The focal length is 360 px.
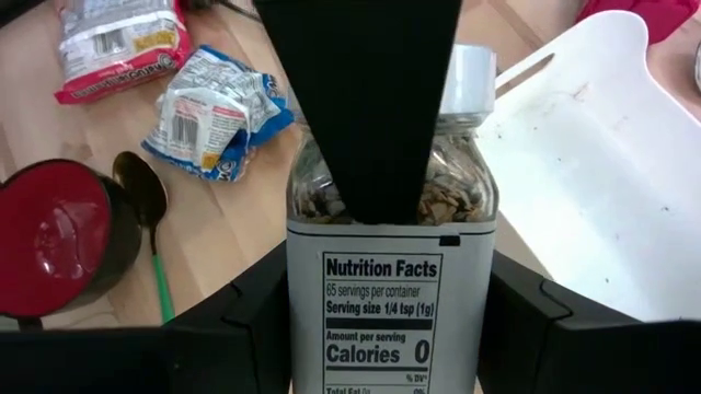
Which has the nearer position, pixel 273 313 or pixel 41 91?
pixel 273 313

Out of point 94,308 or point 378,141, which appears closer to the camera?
point 378,141

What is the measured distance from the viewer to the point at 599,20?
211 millimetres

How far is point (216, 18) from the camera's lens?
35.7 cm

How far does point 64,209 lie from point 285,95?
0.202 metres

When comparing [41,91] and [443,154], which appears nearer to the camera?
[443,154]

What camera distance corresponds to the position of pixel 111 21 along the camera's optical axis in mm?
329

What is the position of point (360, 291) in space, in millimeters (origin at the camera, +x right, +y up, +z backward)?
(2, -18, -68)

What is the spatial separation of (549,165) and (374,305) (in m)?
0.253

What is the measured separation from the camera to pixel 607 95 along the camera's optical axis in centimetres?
26.1

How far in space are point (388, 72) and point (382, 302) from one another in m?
0.042

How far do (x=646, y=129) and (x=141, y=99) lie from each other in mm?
425

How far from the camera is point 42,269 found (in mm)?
272

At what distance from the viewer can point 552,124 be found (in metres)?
0.277

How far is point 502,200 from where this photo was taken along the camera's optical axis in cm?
26.9

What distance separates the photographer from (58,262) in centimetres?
27.7

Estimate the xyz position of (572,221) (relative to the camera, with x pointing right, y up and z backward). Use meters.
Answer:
(0.162, -0.019, -0.258)
